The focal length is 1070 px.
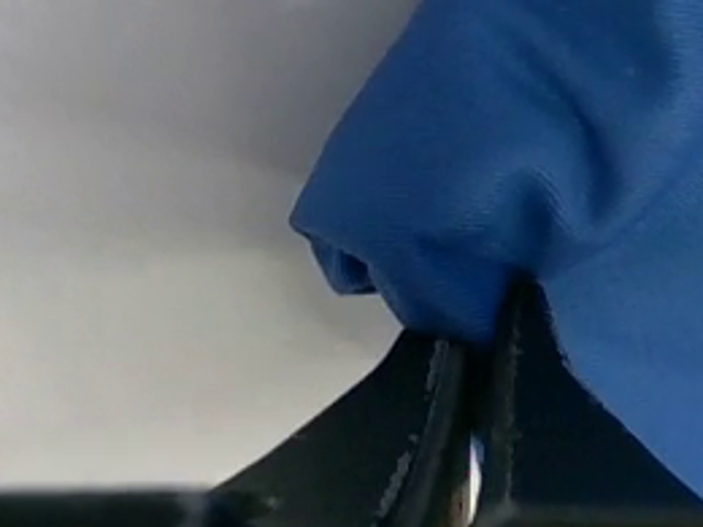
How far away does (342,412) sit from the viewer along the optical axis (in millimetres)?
98

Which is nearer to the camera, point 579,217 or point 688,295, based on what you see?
point 579,217

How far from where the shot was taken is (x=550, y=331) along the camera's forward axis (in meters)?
0.121

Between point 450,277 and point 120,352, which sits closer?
point 450,277

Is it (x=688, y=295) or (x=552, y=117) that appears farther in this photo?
(x=688, y=295)

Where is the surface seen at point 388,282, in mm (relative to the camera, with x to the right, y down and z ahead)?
(5, 2, 135)

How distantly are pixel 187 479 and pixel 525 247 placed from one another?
72 millimetres

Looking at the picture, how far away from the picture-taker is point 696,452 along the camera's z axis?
18.7cm

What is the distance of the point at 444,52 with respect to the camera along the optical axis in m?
0.135

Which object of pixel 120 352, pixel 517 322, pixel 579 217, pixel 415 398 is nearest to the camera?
pixel 415 398

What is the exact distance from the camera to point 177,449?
0.177 meters

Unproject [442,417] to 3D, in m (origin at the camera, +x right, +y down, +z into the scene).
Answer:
(0.008, 0.014, 0.095)

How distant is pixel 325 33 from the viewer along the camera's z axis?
0.142 m

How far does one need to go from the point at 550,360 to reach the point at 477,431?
15 millimetres

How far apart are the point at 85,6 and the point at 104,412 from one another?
64 millimetres

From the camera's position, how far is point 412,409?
3.83 inches

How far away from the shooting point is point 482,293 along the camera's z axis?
134 mm

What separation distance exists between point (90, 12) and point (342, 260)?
0.144 ft

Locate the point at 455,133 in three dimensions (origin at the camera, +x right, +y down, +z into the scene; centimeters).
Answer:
(1.3, -1.6, 13.4)

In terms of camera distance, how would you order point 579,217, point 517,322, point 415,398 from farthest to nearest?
point 579,217 → point 517,322 → point 415,398

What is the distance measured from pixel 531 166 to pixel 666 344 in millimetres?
53

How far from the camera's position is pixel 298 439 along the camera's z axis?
0.092 metres
